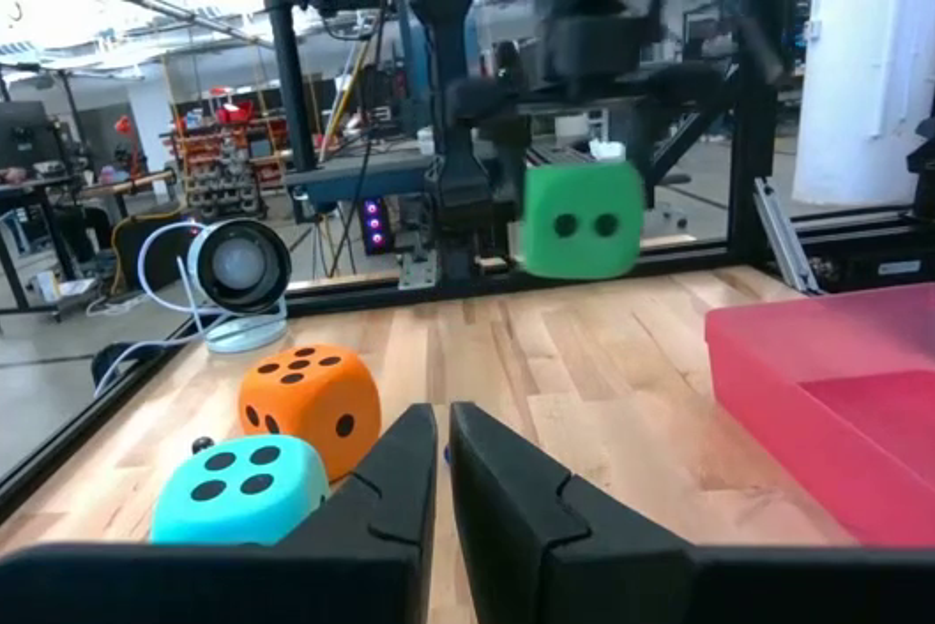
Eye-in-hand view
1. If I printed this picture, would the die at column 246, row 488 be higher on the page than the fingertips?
No
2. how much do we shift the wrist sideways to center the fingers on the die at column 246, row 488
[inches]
Left by 3.2 in
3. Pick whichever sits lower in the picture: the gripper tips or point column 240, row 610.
Point column 240, row 610
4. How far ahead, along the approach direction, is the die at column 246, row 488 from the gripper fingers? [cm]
14.3 cm
